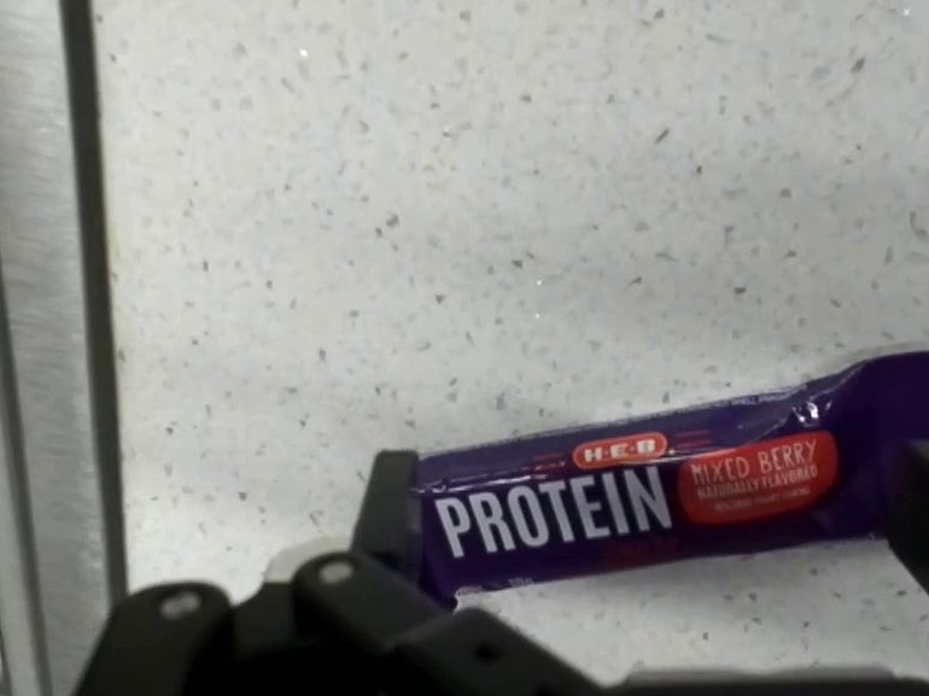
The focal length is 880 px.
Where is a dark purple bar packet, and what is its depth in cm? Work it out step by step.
Location: (752, 472)
Endpoints: (676, 410), (708, 555)
Size in pixels = √((708 - 676)² + (555 - 410)²) = 148 px
Real size ≈ 3.5 cm
Distance from the camera = focal length · real size / size in pixels = 880 · 3.5 / 148 = 20.8 cm
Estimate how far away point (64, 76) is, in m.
0.205
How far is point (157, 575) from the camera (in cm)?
27.1
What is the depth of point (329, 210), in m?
0.210
